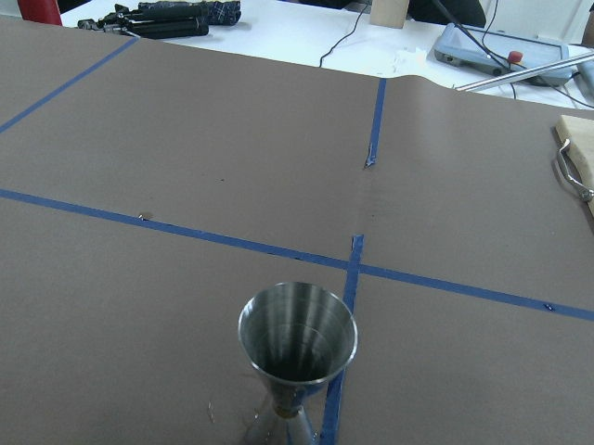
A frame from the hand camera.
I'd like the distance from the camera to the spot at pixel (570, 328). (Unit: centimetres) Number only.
33.1
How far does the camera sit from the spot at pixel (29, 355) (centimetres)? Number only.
28.0
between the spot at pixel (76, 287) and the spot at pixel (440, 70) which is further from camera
spot at pixel (440, 70)
